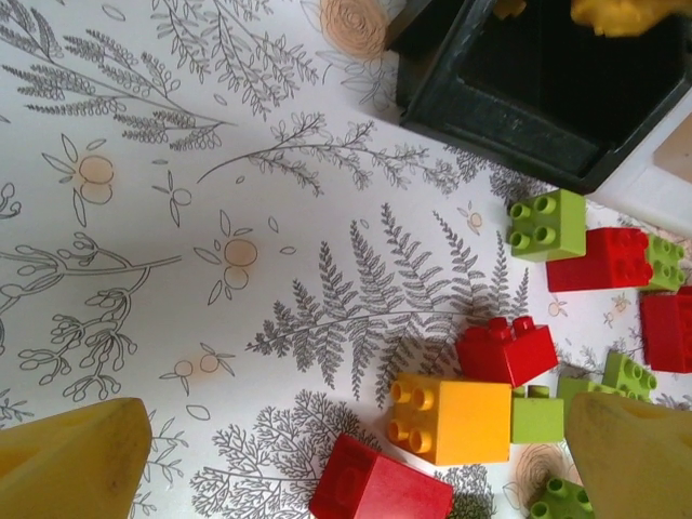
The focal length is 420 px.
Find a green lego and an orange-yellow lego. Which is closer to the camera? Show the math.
Green lego: pixel (563, 500), depth: about 20.8 cm
Orange-yellow lego: pixel (452, 422), depth: about 16.3 cm
Depths: 16.3 < 20.8
Closer to the camera: orange-yellow lego
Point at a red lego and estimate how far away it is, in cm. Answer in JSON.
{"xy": [363, 486], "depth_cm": 14.6}
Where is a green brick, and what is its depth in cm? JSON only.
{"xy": [548, 222], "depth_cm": 21.3}
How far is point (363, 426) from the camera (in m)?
0.18
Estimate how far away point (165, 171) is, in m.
0.16
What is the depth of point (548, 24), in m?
0.26
